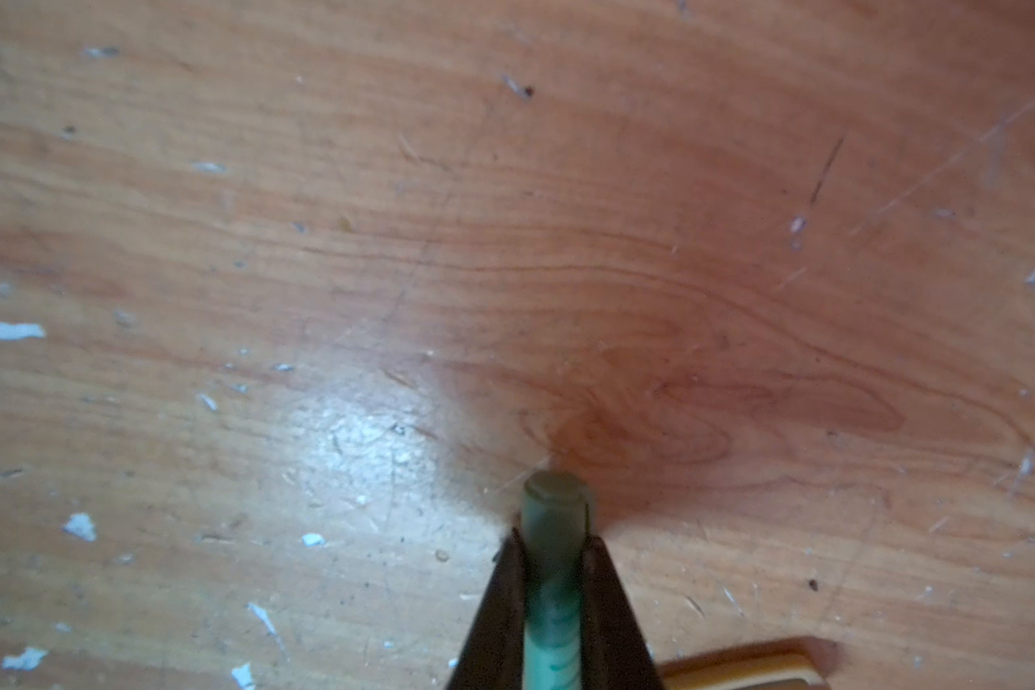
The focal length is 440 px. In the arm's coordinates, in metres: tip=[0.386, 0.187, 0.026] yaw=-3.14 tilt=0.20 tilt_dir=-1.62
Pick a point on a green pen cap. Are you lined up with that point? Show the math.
Green pen cap: pixel (552, 497)
Spot straight below the gripper: (548, 561)
Gap right in the image ≈ 0.001 m
Gap up in the image ≈ 0.015 m
Image right, in the arm's axes = (cos(yaw), sin(yaw)) = (cos(-3.14), sin(-3.14)) = (-1.000, -0.002)
Image up, in the arm's axes = (-sin(yaw), cos(yaw)) = (0.002, -1.000)
Move = gap right × image right + gap up × image up = 0.001 × (-1.000, -0.002) + 0.015 × (0.002, -1.000) = (-0.001, -0.015) m
Target = tip + move = (0.386, 0.187) + (-0.001, -0.015) = (0.385, 0.172) m
Length of the move = √((-0.001)² + (-0.015)²) = 0.015 m
Lined up (within 0.02 m)? 0.015 < 0.02, so yes
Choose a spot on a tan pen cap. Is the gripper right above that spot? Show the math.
Tan pen cap: pixel (750, 681)
Spot straight below the gripper: (548, 561)
Gap right in the image ≈ 0.051 m
Gap up in the image ≈ -0.041 m
Image right, in the arm's axes = (cos(yaw), sin(yaw)) = (cos(-3.14), sin(-3.14)) = (-1.000, -0.002)
Image up, in the arm's axes = (-sin(yaw), cos(yaw)) = (0.002, -1.000)
Move = gap right × image right + gap up × image up = 0.051 × (-1.000, -0.002) + (-0.041) × (0.002, -1.000) = (-0.051, 0.041) m
Target = tip + move = (0.386, 0.187) + (-0.051, 0.041) = (0.335, 0.228) m
Length of the move = √((-0.051)² + 0.041²) = 0.065 m
Lined up (within 0.02 m)? 0.065 ≥ 0.02, so no
